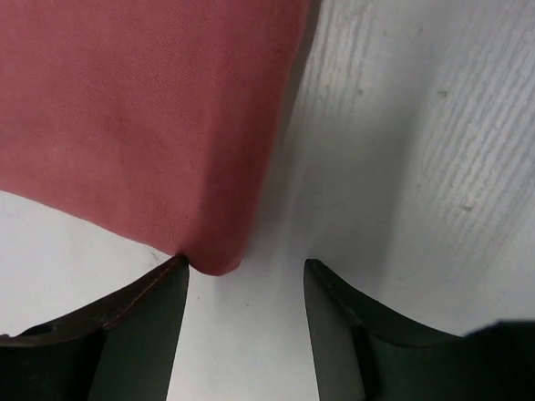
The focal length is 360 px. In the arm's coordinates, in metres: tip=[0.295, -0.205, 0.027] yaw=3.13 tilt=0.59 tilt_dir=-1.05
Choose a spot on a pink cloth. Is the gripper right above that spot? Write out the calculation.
Pink cloth: pixel (128, 114)
Where the gripper would land: (253, 255)
Error right in the image ≈ -0.048 m
Error up in the image ≈ 0.059 m
Image right, in the arm's axes = (cos(yaw), sin(yaw)) = (cos(3.13), sin(3.13)) = (-1.000, 0.012)
Image up, in the arm's axes = (-sin(yaw), cos(yaw)) = (-0.012, -1.000)
Move = error right × image right + error up × image up = -0.048 × (-1.000, 0.012) + 0.059 × (-0.012, -1.000) = (0.047, -0.060) m
Target = tip + move = (0.295, -0.205) + (0.047, -0.060) = (0.342, -0.265) m
Length of the move = √(0.047² + (-0.060)²) = 0.076 m
Lined up (within 0.02 m)? 0.076 ≥ 0.02, so no
